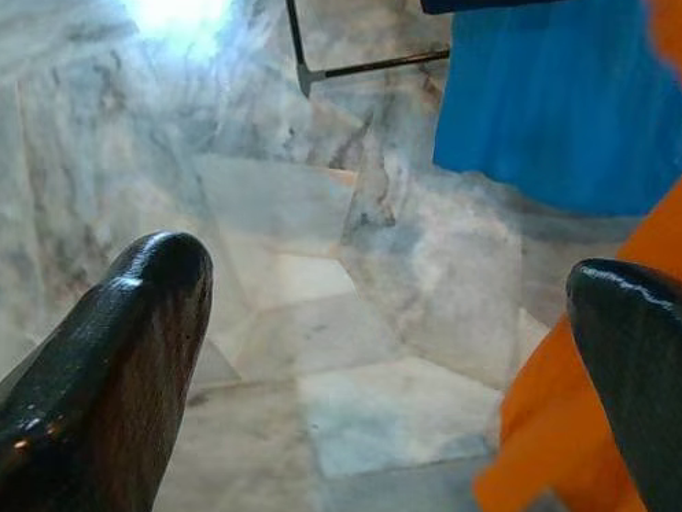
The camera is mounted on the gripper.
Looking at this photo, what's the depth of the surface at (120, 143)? Roughly 110.9 centimetres
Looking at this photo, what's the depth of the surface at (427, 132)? Roughly 108.7 centimetres
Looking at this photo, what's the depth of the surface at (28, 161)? Roughly 109.3 centimetres
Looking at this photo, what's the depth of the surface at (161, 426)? Roughly 7.7 centimetres
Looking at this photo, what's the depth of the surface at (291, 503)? Roughly 72.2 centimetres
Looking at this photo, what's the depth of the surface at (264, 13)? Roughly 136.8 centimetres
